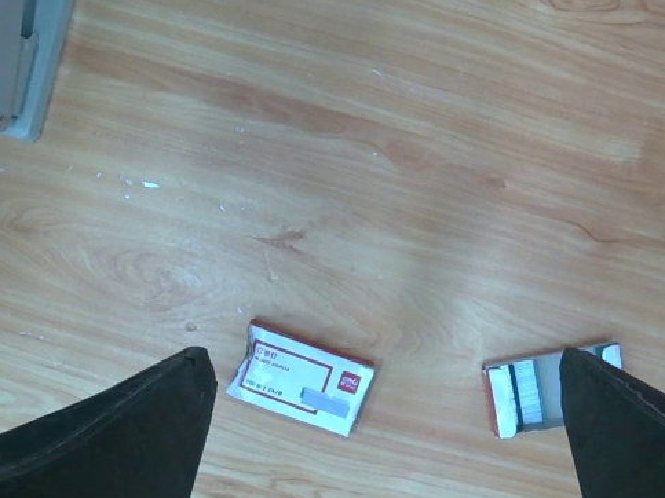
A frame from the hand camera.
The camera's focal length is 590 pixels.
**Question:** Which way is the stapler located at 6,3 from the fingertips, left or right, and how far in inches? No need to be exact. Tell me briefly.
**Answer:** About 6 inches left.

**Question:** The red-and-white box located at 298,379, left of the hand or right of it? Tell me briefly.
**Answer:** Left, no doubt.

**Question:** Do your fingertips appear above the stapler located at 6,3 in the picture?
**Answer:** No.

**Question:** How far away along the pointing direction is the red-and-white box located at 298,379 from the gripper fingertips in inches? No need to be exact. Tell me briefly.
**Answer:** Looks like 3 inches.

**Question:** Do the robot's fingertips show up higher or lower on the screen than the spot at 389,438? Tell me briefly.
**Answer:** The robot's fingertips are higher in the picture.

